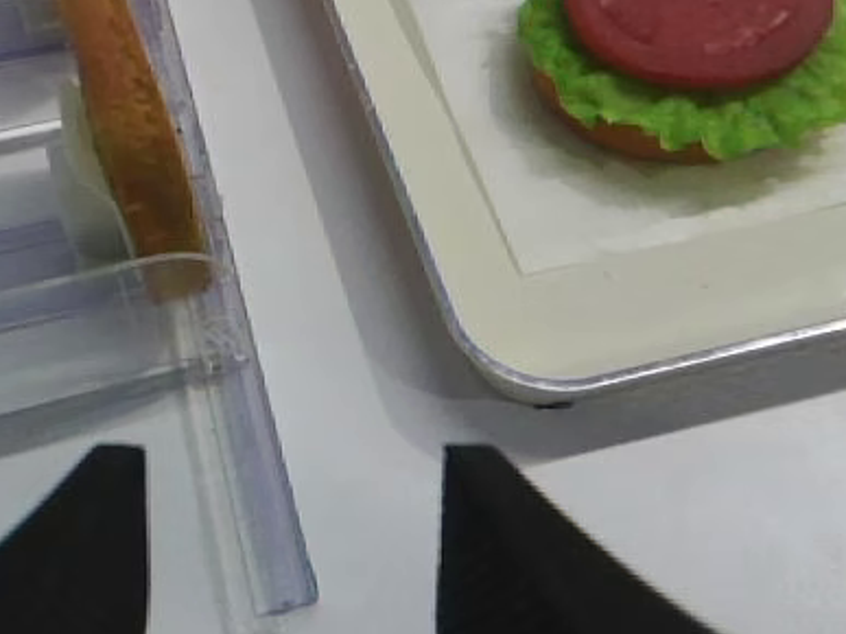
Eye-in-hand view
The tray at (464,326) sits 7.5 inches from the gripper's fingertips.
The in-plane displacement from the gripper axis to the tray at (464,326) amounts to 2.0 inches right and 2.2 inches down.
